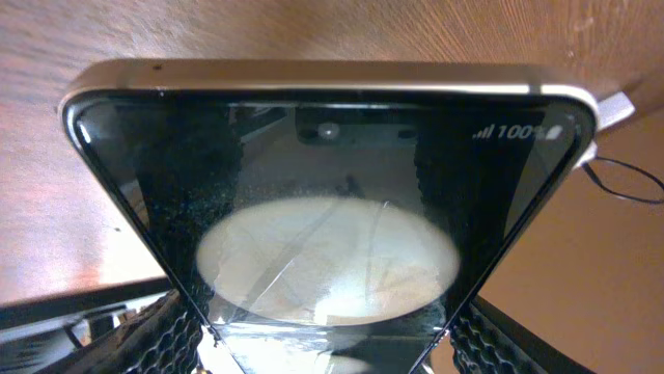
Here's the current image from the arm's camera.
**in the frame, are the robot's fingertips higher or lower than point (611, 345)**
higher

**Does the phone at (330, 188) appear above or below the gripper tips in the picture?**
above

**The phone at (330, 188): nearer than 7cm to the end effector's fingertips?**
yep

